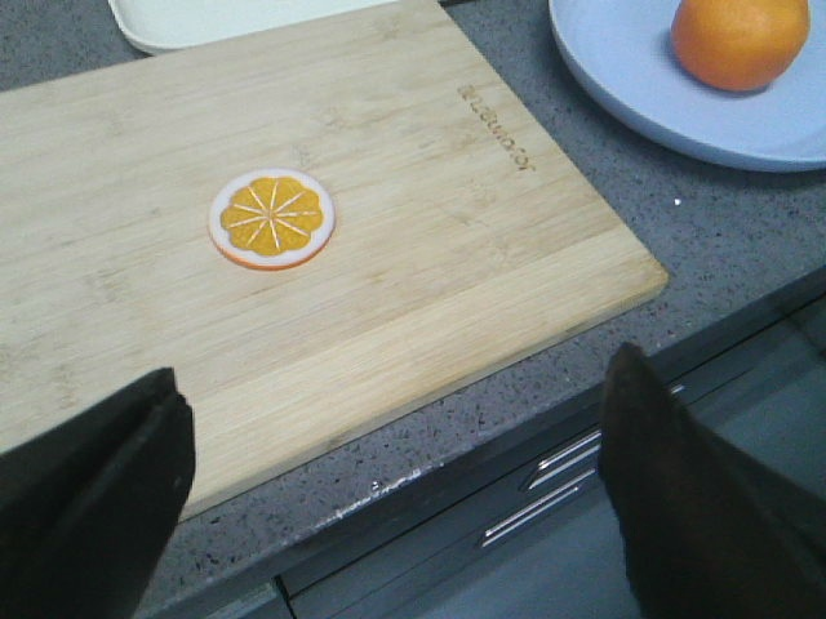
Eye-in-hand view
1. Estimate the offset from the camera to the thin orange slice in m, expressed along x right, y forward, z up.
[-0.066, 0.295, 0.030]
